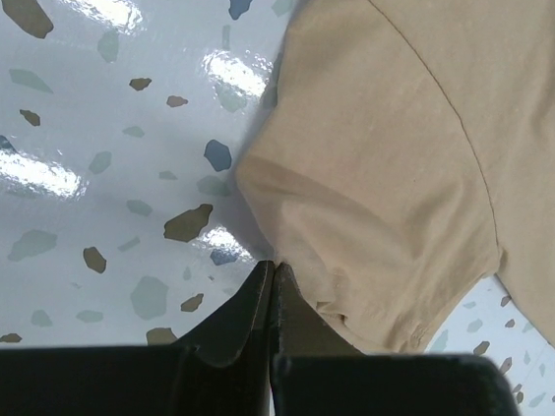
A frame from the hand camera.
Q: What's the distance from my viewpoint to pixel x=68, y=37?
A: 15.6 centimeters
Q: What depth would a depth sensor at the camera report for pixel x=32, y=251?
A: 17.3 centimeters
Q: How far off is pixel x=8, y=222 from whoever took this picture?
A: 16.7 centimeters
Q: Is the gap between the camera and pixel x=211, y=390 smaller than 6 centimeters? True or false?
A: True
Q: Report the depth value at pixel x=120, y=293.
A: 19.1 centimeters
